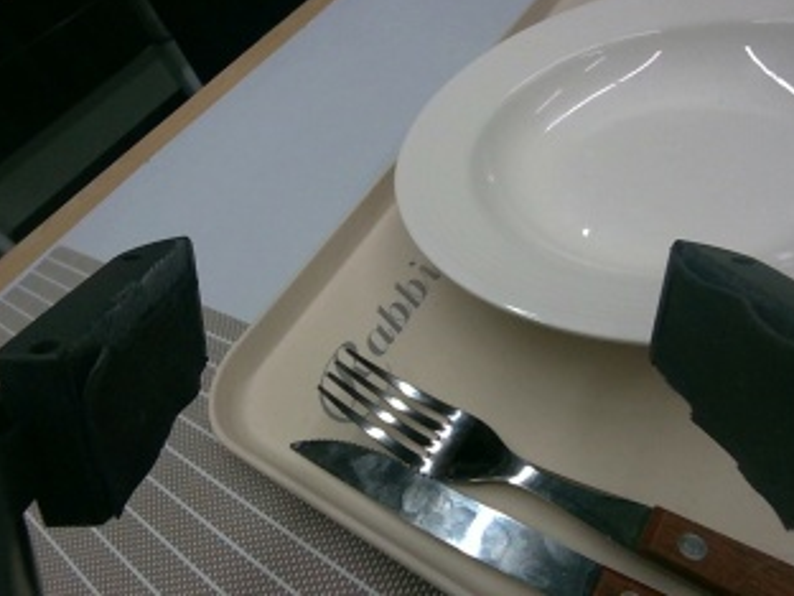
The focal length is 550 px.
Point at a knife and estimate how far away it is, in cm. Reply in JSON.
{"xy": [451, 515], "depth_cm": 15.9}
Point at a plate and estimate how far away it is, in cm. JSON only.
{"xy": [701, 113], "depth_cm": 24.3}
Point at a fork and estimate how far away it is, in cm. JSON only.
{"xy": [438, 439], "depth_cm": 17.7}
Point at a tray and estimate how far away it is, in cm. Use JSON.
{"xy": [578, 401], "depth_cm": 17.2}
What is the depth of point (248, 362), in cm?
22.4
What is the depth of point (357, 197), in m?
0.293
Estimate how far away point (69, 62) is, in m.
1.588
